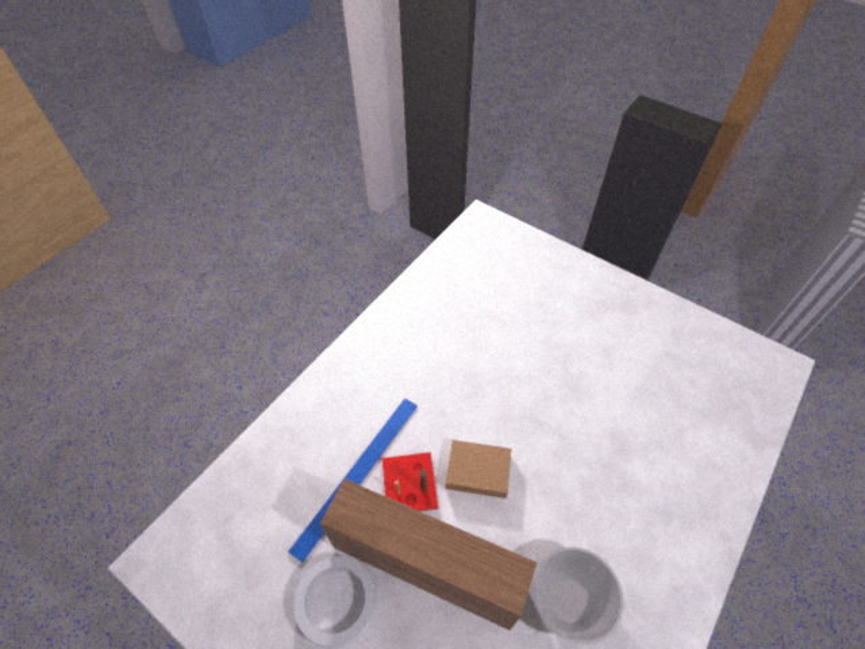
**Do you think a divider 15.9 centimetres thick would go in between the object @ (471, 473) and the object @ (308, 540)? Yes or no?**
no

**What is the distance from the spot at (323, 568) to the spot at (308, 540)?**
about 5.3 centimetres

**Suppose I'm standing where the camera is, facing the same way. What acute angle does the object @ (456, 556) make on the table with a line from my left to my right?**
about 23°

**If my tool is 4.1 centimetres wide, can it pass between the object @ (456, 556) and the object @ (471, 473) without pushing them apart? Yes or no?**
yes

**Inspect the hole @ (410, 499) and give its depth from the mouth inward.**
about 0.5 centimetres

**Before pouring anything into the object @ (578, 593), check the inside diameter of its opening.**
about 10.0 centimetres

